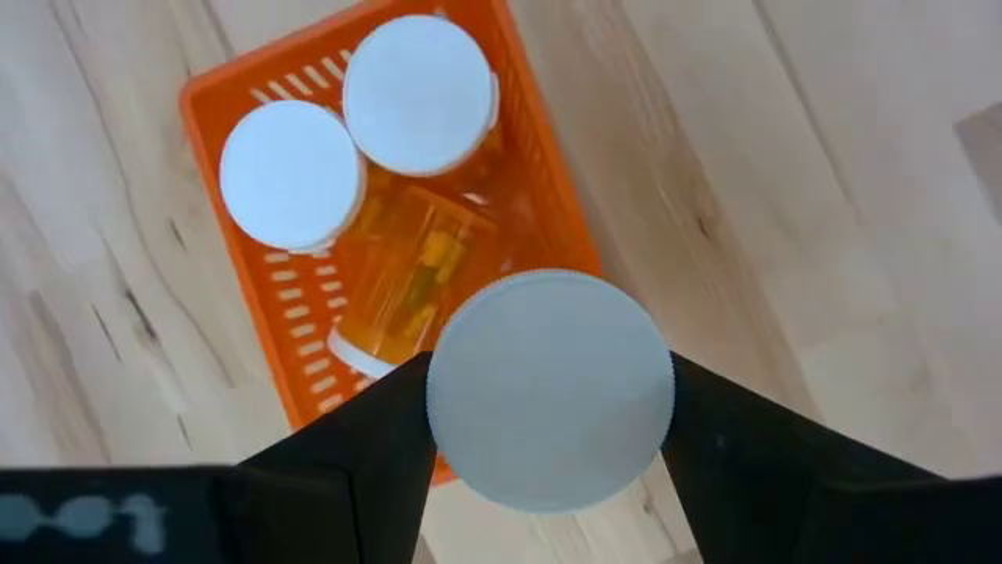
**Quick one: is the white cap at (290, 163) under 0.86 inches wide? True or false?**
false

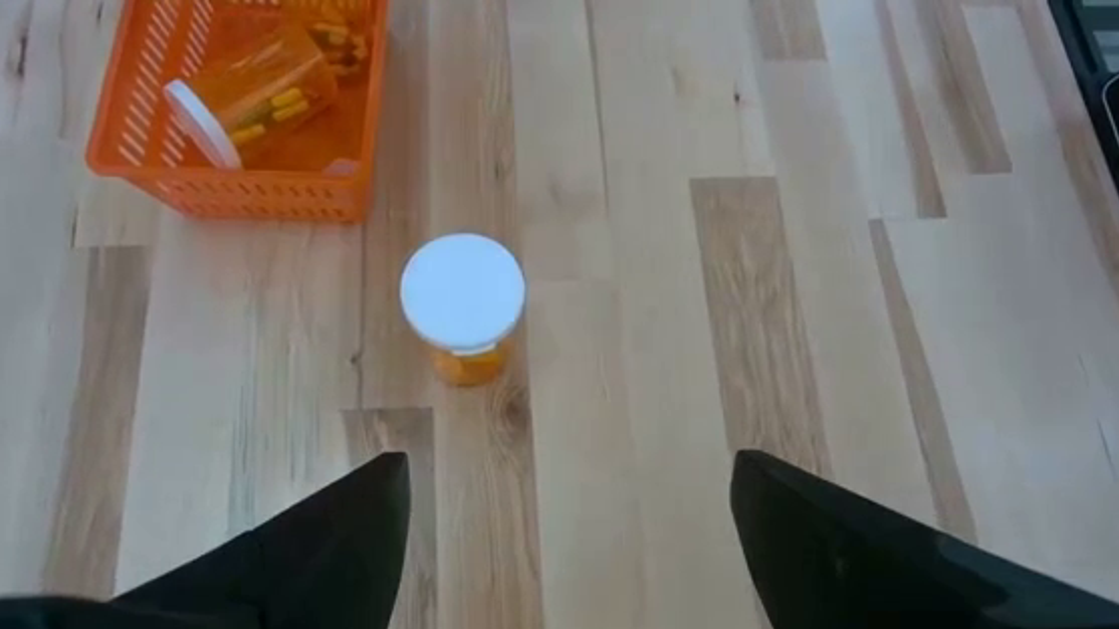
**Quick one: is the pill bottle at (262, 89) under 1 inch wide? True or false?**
false

